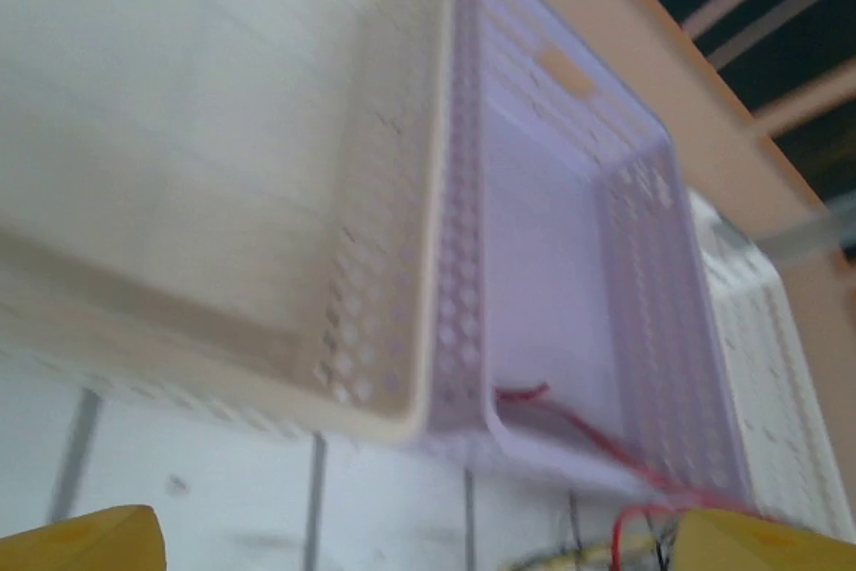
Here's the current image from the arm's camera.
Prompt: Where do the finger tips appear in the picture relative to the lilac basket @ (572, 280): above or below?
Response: Below.

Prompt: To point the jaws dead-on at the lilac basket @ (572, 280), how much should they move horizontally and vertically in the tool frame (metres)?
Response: 0.130 m right, 0.103 m down.

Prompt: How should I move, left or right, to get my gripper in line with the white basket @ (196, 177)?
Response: Left.

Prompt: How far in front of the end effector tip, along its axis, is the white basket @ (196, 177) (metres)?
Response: 0.200 m.

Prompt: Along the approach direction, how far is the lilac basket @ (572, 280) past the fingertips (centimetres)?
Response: 37.0 cm.

